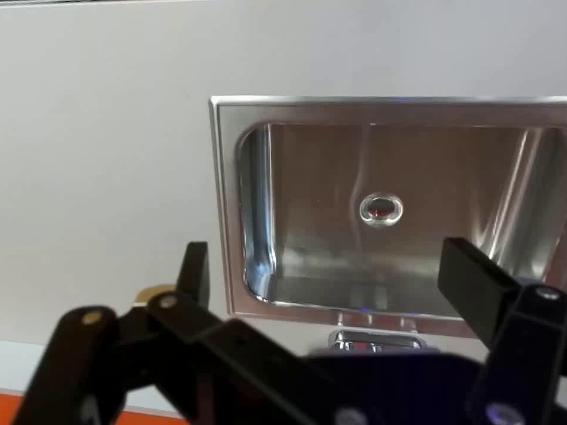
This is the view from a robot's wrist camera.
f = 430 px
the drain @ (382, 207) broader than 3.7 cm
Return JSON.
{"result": true}
